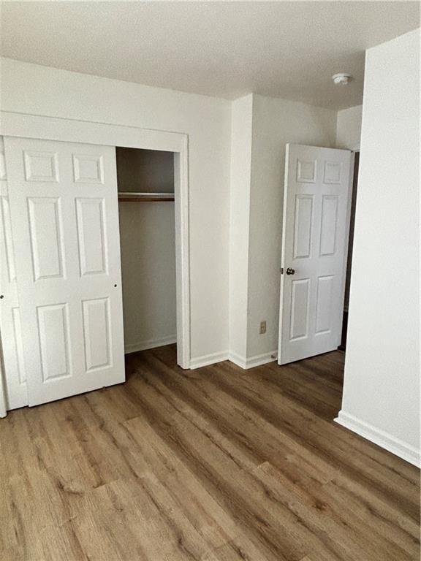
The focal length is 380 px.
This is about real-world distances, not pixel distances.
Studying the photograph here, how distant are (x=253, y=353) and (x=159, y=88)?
241 cm

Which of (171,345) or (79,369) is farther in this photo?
(171,345)

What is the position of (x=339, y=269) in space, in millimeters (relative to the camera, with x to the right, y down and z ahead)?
(1300, -107, 3805)

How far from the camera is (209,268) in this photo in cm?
348

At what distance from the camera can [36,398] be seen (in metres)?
2.85

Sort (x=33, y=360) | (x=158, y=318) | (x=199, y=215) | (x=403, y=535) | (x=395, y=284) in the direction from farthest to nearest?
(x=158, y=318), (x=199, y=215), (x=33, y=360), (x=395, y=284), (x=403, y=535)

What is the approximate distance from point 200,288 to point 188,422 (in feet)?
4.02

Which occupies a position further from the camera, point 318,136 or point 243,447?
point 318,136

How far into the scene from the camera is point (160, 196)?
3693 mm

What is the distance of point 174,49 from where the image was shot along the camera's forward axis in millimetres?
2238

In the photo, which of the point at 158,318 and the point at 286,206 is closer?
the point at 286,206

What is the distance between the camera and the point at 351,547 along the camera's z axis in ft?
5.50

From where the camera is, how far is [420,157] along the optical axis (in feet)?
6.75

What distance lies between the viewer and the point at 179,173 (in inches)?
126

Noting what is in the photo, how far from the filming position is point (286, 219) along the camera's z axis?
3303 millimetres

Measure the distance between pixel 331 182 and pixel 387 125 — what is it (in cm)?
133

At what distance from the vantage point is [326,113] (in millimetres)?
3617

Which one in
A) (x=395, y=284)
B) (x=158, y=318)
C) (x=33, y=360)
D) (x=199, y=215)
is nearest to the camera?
(x=395, y=284)

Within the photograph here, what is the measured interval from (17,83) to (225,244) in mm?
2005

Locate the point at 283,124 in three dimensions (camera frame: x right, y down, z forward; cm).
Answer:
(65, -138, 335)

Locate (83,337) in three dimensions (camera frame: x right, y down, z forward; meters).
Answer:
(-1.01, 0.45, 3.00)

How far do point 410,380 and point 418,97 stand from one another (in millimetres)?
1591

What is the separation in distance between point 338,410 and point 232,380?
2.97 ft
